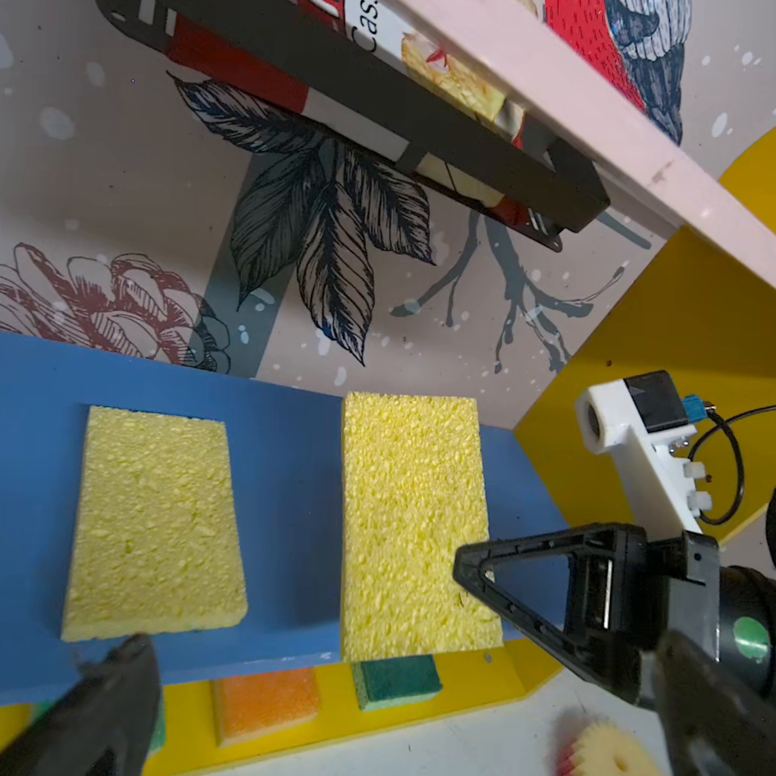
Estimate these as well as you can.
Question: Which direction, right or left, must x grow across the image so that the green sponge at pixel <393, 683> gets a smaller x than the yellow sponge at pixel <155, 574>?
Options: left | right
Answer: left

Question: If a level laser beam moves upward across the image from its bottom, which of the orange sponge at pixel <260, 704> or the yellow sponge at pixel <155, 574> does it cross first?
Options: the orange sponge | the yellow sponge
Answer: the orange sponge

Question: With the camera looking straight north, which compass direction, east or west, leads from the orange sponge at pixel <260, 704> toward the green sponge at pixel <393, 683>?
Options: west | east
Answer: east

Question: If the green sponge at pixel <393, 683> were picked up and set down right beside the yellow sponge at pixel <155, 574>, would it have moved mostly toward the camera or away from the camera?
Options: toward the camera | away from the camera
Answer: toward the camera

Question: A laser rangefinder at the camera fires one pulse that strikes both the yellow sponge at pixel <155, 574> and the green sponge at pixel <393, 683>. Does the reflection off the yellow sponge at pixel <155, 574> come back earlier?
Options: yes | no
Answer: yes

